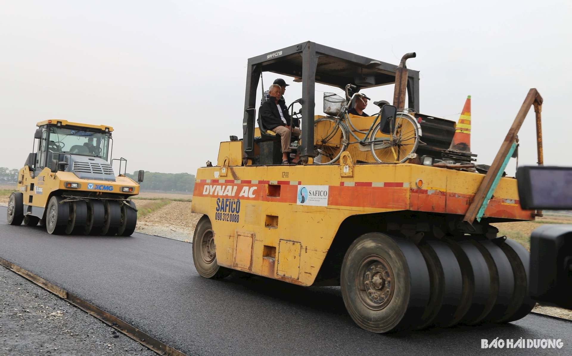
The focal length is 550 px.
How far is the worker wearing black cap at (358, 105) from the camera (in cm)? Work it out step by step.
Edges: (360, 93), (360, 116)
Actual size ~ 27.4 cm
Size in pixels = 116 - 93 = 23 px
Distance = focal length * actual size / size in pixels = 550 * 27.4 / 23 = 655.2 cm
